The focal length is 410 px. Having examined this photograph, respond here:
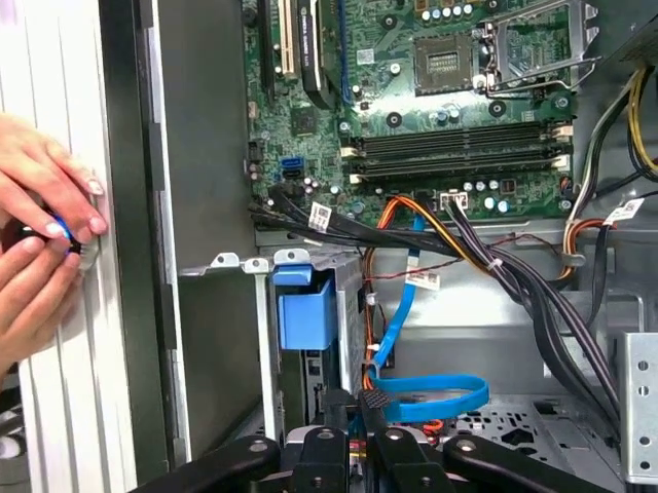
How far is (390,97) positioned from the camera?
316mm

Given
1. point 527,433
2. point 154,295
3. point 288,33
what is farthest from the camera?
point 288,33

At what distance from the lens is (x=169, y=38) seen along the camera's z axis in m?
0.203

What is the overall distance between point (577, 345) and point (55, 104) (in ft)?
1.620

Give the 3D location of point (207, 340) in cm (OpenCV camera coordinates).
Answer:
(-7.6, 5.7, 25.8)

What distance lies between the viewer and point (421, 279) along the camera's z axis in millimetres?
272

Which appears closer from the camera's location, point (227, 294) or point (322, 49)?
point (322, 49)

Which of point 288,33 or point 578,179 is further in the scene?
point 288,33

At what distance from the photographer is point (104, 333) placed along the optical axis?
408 mm

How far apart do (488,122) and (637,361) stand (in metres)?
0.199

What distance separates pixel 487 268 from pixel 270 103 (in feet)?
0.683

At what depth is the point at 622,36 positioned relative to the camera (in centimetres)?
23.1

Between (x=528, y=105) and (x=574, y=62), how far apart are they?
0.124 ft

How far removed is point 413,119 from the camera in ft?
1.026

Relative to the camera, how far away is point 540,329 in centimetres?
21.7

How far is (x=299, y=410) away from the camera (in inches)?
7.92

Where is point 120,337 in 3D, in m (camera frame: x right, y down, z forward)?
(-0.205, 0.086, 0.404)
